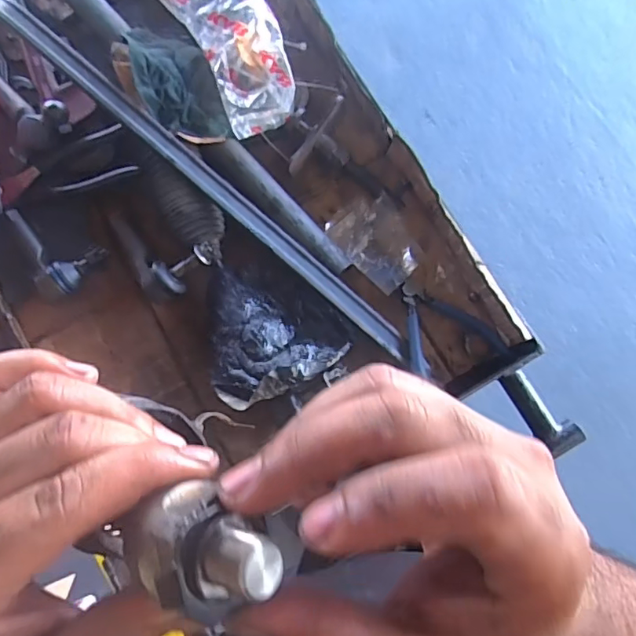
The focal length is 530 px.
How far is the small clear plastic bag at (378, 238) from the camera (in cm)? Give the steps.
Edges: (340, 209), (404, 282)
Real span ≈ 10.3 cm
Apparent span = √((404 − 340)² + (282 − 209)²) = 97 px
Depth = focal length × real span ÷ apparent span = 530 × 10.3 ÷ 97 = 56.3 cm
